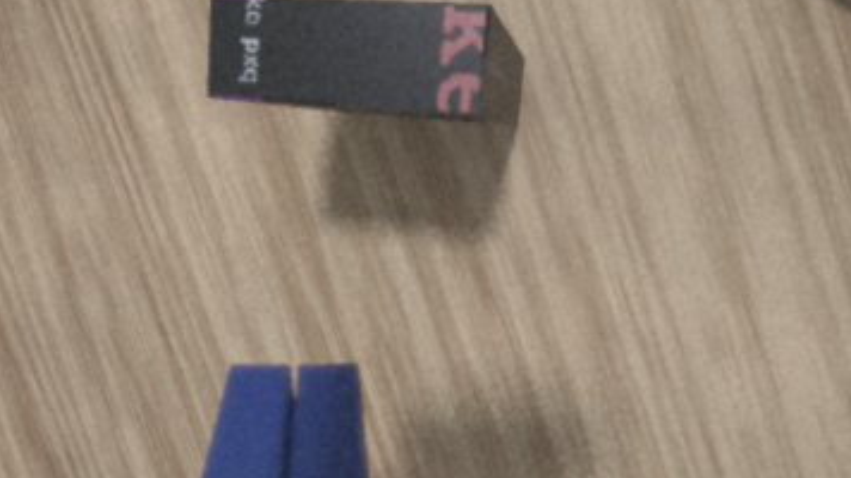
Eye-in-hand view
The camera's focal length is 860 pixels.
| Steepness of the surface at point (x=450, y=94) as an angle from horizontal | 0 degrees |
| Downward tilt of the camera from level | 78 degrees |
